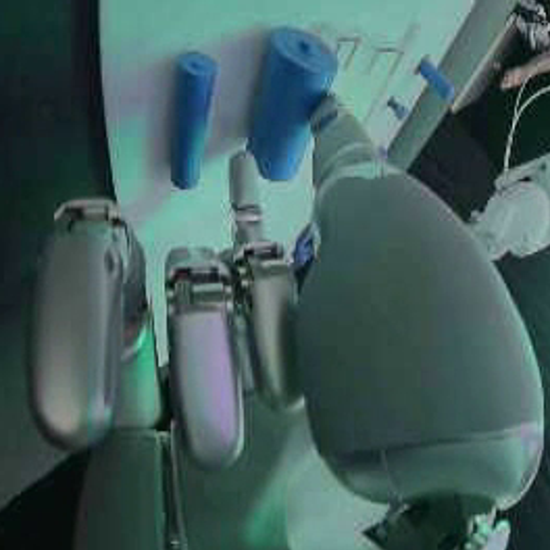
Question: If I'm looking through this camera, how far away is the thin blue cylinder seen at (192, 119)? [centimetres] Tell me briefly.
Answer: Estimated at 10.0 centimeters.

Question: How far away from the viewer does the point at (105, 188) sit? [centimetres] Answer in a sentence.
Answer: That's 11.3 centimeters.

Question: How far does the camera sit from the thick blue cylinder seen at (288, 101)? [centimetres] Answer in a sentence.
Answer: I'd say 11.2 centimeters.

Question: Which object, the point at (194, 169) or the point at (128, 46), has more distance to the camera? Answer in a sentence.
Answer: The farther one is the point at (194, 169).

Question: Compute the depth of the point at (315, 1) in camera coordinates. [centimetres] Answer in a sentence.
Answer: The camera is 10.8 centimeters from the point at (315, 1).

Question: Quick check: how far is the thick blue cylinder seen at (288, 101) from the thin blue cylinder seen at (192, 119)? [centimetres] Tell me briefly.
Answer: Around 4.2 centimeters, point to point.

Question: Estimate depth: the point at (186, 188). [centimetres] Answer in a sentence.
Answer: Its depth is about 12.8 centimeters.

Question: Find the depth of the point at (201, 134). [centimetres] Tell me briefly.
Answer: Maybe 10.8 centimeters.

